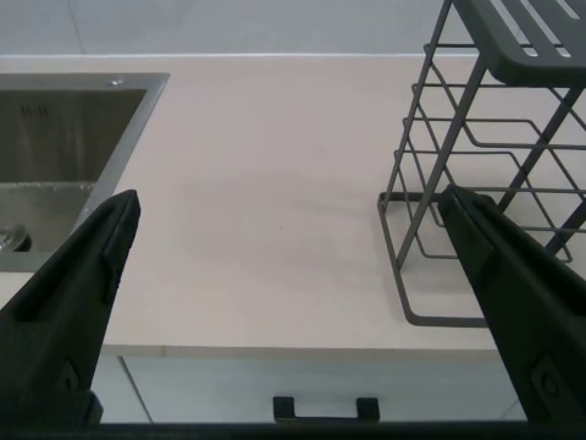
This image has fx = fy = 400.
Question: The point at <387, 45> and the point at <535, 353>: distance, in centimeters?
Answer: About 75.8 cm, straight-line.

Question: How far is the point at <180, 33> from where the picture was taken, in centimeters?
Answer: Maybe 70.0 cm.

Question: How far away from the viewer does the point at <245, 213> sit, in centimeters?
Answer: Estimated at 40.9 cm.

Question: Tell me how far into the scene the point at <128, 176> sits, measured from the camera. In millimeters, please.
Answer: It's 444 mm away.

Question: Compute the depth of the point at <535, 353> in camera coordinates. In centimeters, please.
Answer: Around 9.0 cm.

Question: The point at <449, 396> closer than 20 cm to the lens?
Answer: no

